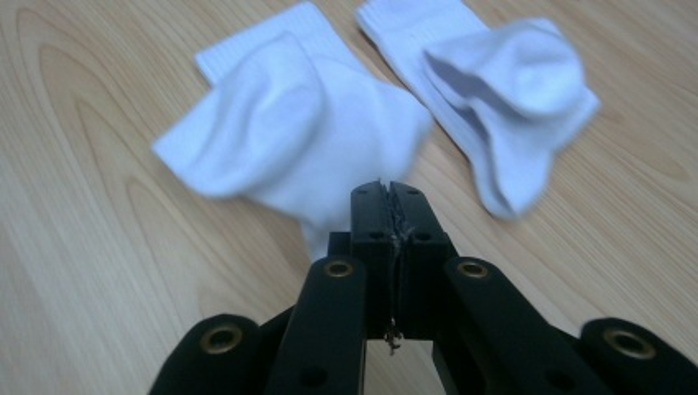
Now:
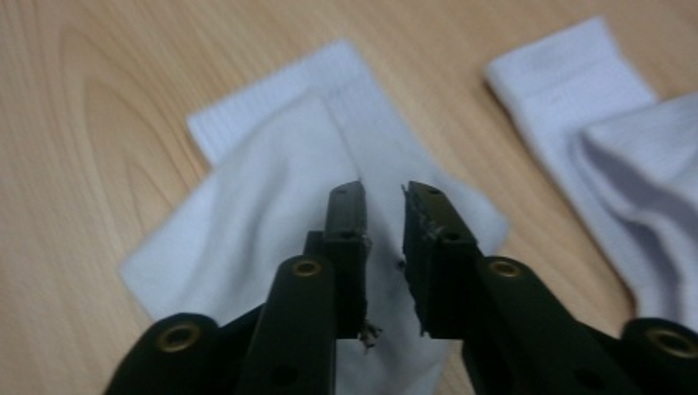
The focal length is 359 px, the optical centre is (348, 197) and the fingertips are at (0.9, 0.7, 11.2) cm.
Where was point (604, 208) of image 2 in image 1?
[448, 105]
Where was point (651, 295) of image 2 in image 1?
[477, 155]
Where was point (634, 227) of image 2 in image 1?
[464, 113]
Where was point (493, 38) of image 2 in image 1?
out of view
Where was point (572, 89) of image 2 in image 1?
[424, 27]
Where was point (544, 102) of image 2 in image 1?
[401, 37]
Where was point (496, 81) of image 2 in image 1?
[362, 23]
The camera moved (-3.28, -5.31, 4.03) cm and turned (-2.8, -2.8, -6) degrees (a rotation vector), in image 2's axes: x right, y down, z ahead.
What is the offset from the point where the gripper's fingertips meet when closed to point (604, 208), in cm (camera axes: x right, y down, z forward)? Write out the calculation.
In image 1: (448, 105)
Lens distortion: small
Corrected for the turn = (448, 105) rotated by (2.8, 2.8, 6) degrees = (479, 97)
Disparity in x = 479 - 604 = -125 px
Pixels from centre = 479 - 348 = 131 px
Depth = (focal length · move right - pixels from centre · move ahead) / disparity = (359 · (-3.28) - 131 · 4.03) / (-125) = (-1177.52 - 527.93) / (-125) = -1705.45 / (-125) = 13.6 cm
Right of the camera = (x - centre x) · depth / focal length = (604 - 348) · 13.6 / 359 = 9.7 cm
Down from the camera = (y - centre y) · depth / focal length = (208 - 197) · 13.6 / 359 = 0.4 cm
From the fingertips = (right, down, depth) - fingertips = (9.7, 0.4, 13.6) - (0.9, 0.7, 11.2) = (8.8, -0.3, 2.4) cm
Between the fingers? no
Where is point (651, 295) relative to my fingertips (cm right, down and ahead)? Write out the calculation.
In image 1: (477, 155)
Lens distortion: small
Corrected for the turn = (477, 155) rotated by (2.8, 2.8, 6) degrees = (503, 151)
Disparity in x = 503 - 651 = -148 px
Pixels from centre = 503 - 348 = 155 px
Depth = (focal length · move right - pixels from centre · move ahead) / disparity = (359 · (-3.28) - 155 · 4.03) / (-148) = (-1177.52 - 624.65) / (-148) = -1802.17 / (-148) = 12.2 cm
Right of the camera = (x - centre x) · depth / focal length = (651 - 348) · 12.2 / 359 = 10.3 cm
Down from the camera = (y - centre y) · depth / focal length = (295 - 197) · 12.2 / 359 = 3.3 cm
From the fingertips = (right, down, depth) - fingertips = (10.3, 3.3, 12.2) - (0.9, 0.7, 11.2) = (9.4, 2.6, 1.0) cm
Between the fingers? no
